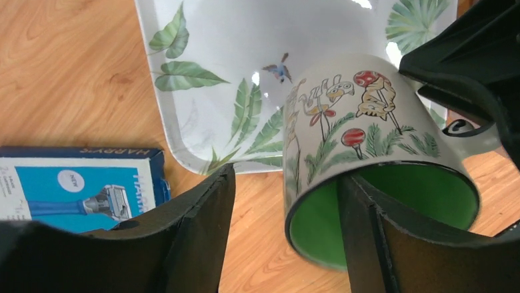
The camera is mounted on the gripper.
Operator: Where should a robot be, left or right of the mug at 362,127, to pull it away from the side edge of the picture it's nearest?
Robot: left
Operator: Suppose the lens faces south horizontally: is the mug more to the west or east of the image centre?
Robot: west
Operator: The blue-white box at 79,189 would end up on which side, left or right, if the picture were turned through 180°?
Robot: right
